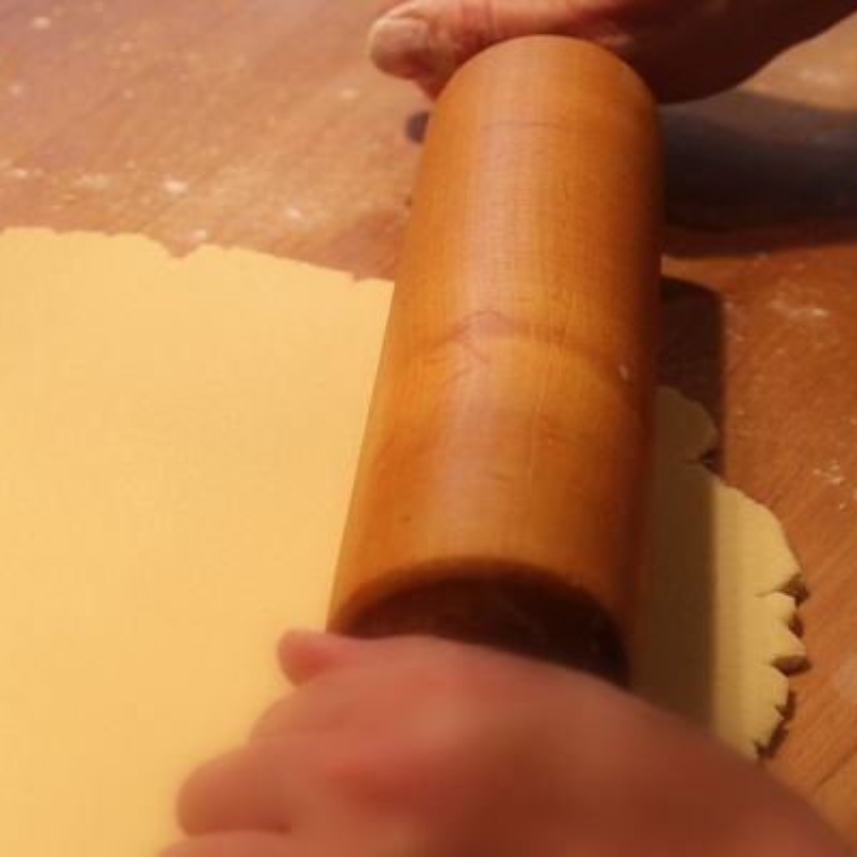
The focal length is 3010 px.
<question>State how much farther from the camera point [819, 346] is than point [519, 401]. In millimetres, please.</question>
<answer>212mm</answer>
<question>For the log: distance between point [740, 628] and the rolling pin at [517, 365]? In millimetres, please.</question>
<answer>129mm</answer>
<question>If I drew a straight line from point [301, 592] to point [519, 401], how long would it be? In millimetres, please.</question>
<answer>112mm</answer>
